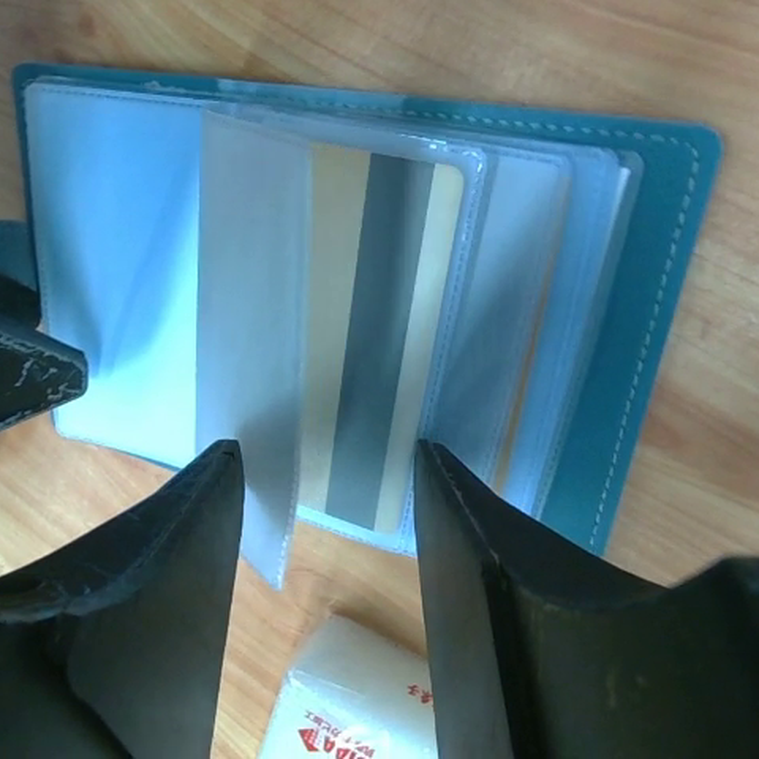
* **finger-to-gold credit card @ [334, 317] gap (cm):** 3.2
